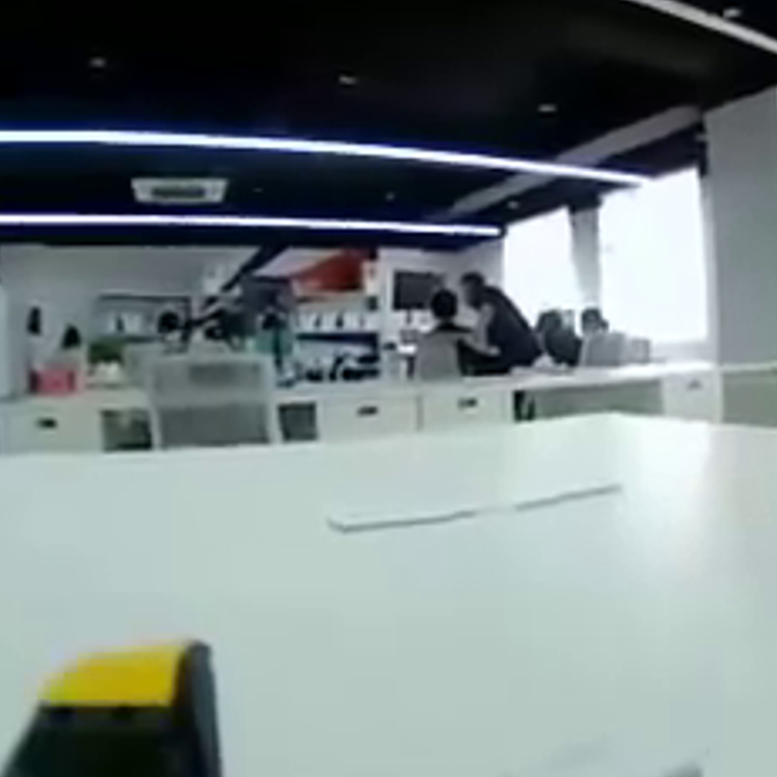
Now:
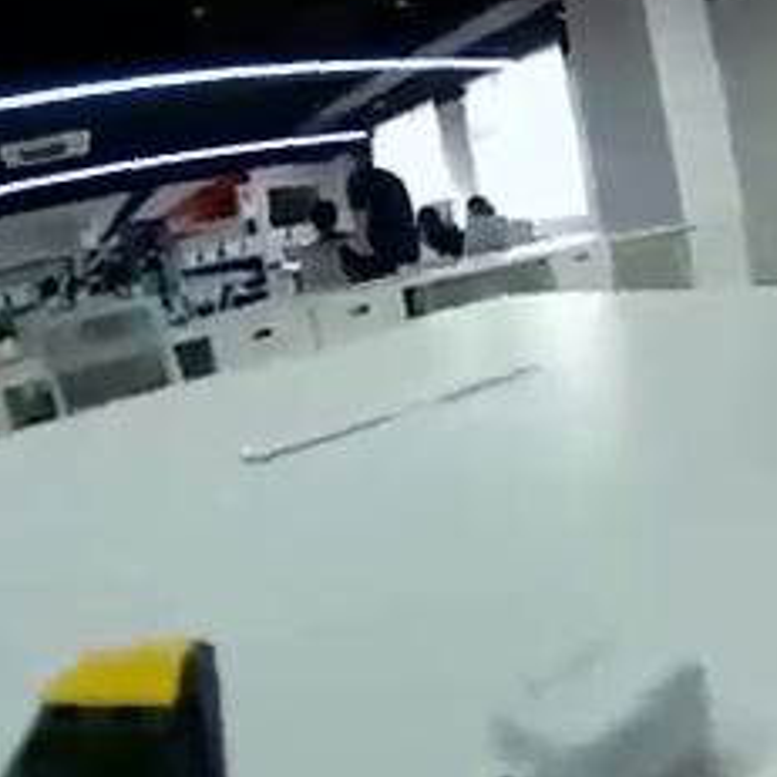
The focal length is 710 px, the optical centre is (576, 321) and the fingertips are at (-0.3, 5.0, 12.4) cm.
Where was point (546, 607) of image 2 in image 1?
[580, 705]
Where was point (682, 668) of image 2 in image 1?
[682, 769]
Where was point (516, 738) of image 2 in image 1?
out of view
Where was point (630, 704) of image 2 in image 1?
out of view
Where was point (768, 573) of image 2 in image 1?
out of view
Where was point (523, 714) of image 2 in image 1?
out of view
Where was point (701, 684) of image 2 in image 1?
out of view
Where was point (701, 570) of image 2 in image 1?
[730, 694]
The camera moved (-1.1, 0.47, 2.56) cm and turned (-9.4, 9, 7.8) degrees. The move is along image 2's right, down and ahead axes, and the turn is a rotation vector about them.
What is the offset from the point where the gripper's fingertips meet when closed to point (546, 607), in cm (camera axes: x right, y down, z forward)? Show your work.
In image 1: (580, 705)
Lens distortion: too large to triangulate
Depth by eye ≈ 26.1 cm
Right of the camera ≈ -1.2 cm
Down from the camera ≈ 11.1 cm
Offset = (right, down, depth) − fingertips = (-1.2, 11.1, 26.1) − (-0.3, 5.0, 12.4) = (-0.9, 6.1, 13.7) cm
Would the fingertips close on that exact spot? no
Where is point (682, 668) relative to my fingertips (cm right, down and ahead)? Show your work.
In image 1: (682, 769)
Lens distortion: too large to triangulate
Depth by eye ≈ 15.7 cm
Right of the camera ≈ 2.6 cm
Down from the camera ≈ 8.5 cm
Offset = (right, down, depth) − fingertips = (2.6, 8.5, 15.7) − (-0.3, 5.0, 12.4) = (2.9, 3.5, 3.3) cm
Would the fingertips close on that exact spot? no
